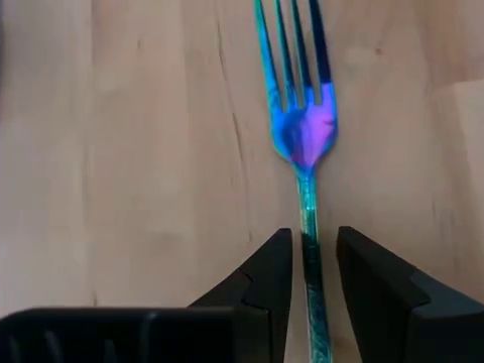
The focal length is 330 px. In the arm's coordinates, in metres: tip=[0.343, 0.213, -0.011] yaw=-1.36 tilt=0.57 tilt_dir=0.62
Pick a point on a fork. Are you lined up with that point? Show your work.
Fork: pixel (303, 121)
Where the gripper would land: (319, 239)
Offset right in the image ≈ -0.004 m
Offset up in the image ≈ 0.038 m
Image right, in the arm's axes = (cos(yaw), sin(yaw)) = (cos(-1.36), sin(-1.36)) = (0.209, -0.978)
Image up, in the arm's axes = (-sin(yaw), cos(yaw)) = (0.978, 0.209)
Move = offset right × image right + offset up × image up = -0.004 × (0.209, -0.978) + 0.038 × (0.978, 0.209) = (0.036, 0.012) m
New position = tip + move = (0.343, 0.213) + (0.036, 0.012) = (0.379, 0.225) m
Distance to move = √(0.036² + 0.012²) = 0.038 m
Lined up (within 0.02 m)? 0.038 ≥ 0.02, so no
